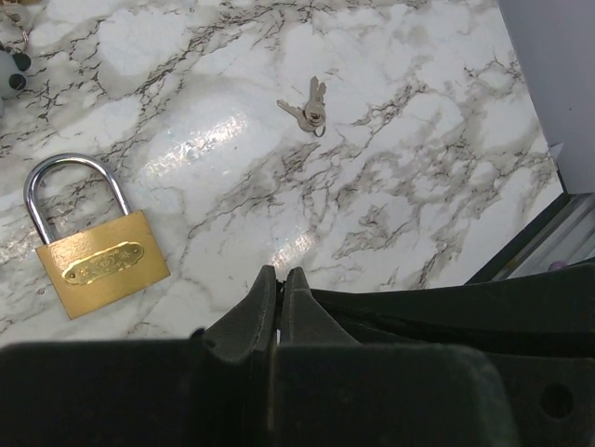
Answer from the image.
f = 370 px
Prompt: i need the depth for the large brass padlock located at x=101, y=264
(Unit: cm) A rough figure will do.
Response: Roughly 23 centimetres from the viewpoint.

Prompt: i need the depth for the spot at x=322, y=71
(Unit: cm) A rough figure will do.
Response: Roughly 32 centimetres from the viewpoint.

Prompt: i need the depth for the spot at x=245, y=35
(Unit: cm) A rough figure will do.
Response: Roughly 29 centimetres from the viewpoint.

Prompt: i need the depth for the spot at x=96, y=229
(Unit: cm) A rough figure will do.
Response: Roughly 23 centimetres from the viewpoint.

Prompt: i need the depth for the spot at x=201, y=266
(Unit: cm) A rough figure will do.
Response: Roughly 28 centimetres from the viewpoint.

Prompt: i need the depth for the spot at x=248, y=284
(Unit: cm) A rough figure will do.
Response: Roughly 29 centimetres from the viewpoint.

